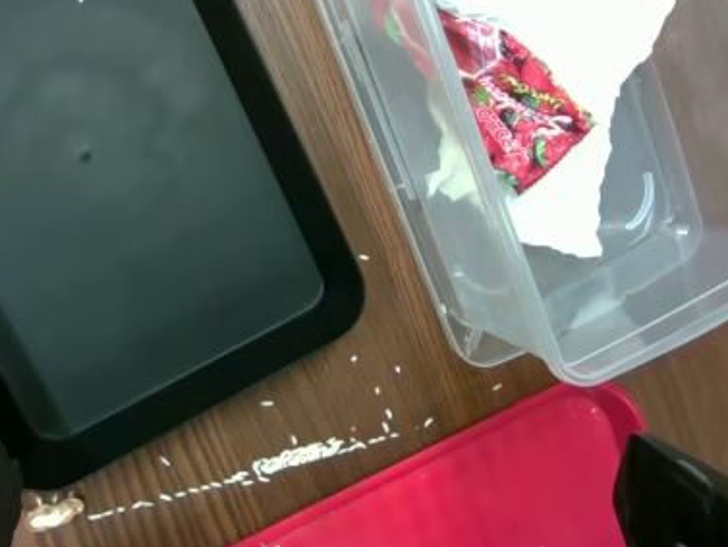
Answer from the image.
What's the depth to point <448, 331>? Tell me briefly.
Point <448, 331> sits 0.372 metres from the camera.

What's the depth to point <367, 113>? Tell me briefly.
Point <367, 113> sits 0.345 metres from the camera.

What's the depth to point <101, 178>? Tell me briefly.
Point <101, 178> sits 0.302 metres from the camera.

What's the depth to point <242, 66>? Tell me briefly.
Point <242, 66> sits 0.319 metres from the camera.

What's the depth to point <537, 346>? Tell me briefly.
Point <537, 346> sits 0.277 metres from the camera.

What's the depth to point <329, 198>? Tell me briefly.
Point <329, 198> sits 0.343 metres from the camera.

